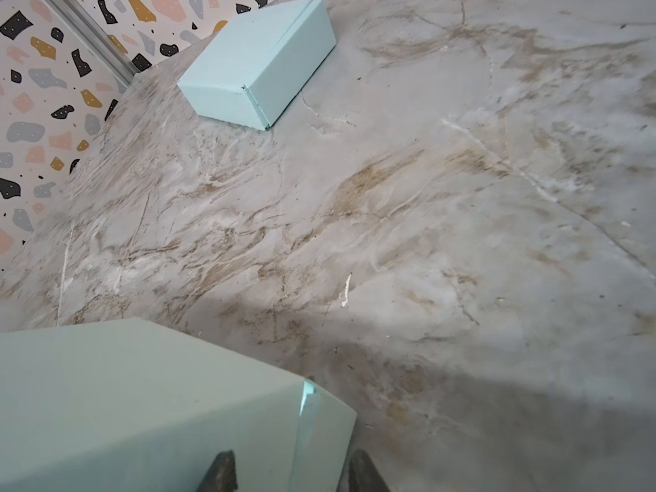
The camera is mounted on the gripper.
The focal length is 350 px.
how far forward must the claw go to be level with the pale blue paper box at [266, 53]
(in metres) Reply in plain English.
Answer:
The fingertips would draw level with the pale blue paper box at [266, 53] after a forward move of 0.285 metres.
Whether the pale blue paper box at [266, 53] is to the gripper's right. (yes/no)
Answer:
No
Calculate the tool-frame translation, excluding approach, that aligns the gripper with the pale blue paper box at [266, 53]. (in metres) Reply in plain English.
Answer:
To center the pale blue paper box at [266, 53] on the tool axis, the gripper moves 0.017 metres to the left and 0.108 metres up.
